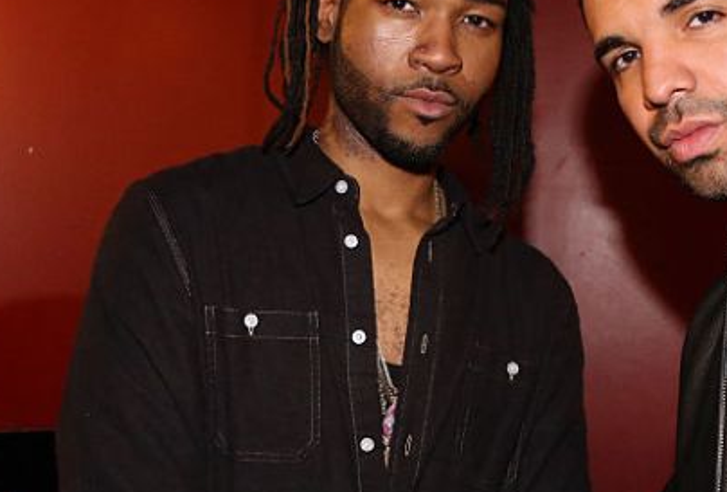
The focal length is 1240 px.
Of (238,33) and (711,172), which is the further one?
(238,33)

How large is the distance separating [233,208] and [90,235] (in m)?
2.91

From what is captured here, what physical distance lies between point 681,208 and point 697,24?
2639 millimetres

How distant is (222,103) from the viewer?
447cm

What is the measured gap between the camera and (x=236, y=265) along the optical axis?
1.78 meters

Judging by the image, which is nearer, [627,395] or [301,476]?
[301,476]

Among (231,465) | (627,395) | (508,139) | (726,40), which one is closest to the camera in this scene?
(726,40)

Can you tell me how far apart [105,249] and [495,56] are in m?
0.66

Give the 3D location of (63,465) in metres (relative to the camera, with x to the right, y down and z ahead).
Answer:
(-0.41, 0.30, 1.71)

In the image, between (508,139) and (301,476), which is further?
(508,139)

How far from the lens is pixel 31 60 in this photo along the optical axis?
4739 mm

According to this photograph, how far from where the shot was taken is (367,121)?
6.20 feet

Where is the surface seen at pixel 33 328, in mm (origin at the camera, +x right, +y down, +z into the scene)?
(-1216, 311, 4677)

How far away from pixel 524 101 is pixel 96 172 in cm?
273

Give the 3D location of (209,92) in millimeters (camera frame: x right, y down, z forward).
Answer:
(-538, -535, 4488)

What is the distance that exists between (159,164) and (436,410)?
294cm

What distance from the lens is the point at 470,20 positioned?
189 cm

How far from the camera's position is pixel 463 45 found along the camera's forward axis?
1.87m

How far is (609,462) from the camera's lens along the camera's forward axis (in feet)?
13.5

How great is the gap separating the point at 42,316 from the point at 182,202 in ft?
9.95

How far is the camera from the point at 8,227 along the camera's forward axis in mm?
4741

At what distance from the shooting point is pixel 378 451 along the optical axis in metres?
1.75

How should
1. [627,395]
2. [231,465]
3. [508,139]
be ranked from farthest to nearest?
1. [627,395]
2. [508,139]
3. [231,465]
